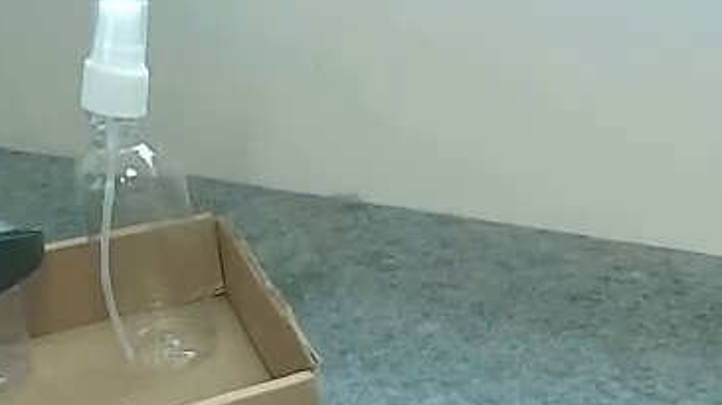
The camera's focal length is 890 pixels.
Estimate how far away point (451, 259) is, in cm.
45.7
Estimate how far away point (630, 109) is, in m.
0.442
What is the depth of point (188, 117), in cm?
54.1
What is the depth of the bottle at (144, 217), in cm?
35.1
